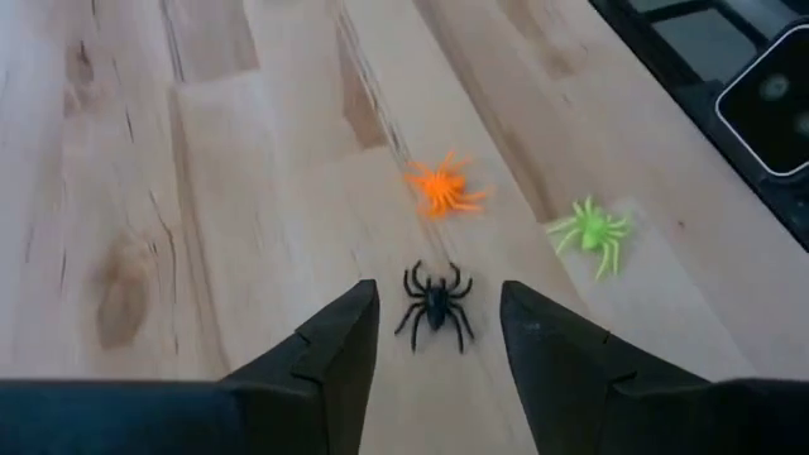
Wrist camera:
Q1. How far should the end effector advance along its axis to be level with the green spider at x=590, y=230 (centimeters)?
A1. 5.6cm

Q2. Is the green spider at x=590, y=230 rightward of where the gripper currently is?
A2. Yes

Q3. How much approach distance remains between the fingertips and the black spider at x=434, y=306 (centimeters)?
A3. 3.1cm

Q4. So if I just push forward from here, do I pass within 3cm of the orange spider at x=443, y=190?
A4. Yes

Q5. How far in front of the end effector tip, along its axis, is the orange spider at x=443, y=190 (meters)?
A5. 0.066m

